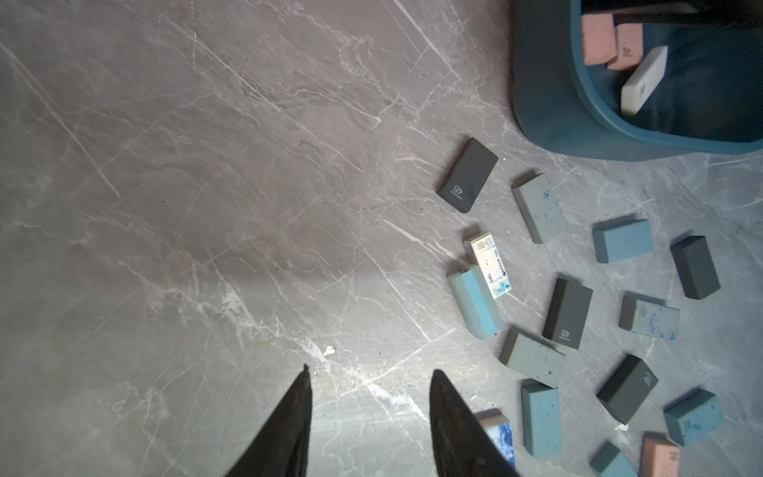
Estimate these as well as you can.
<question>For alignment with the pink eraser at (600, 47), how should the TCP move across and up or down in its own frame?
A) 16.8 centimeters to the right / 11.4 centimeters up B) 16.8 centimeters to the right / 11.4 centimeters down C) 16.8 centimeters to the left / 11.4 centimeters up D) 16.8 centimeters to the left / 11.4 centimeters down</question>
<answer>A</answer>
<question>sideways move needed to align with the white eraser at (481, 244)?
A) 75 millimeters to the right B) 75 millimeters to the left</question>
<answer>A</answer>
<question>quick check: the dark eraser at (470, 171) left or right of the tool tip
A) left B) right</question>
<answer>B</answer>
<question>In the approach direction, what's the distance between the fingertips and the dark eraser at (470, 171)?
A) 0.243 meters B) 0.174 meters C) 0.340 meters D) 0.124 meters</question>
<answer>D</answer>
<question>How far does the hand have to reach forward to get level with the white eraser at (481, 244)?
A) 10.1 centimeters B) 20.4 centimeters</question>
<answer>A</answer>
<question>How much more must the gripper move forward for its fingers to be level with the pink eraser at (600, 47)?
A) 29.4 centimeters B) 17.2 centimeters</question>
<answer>B</answer>
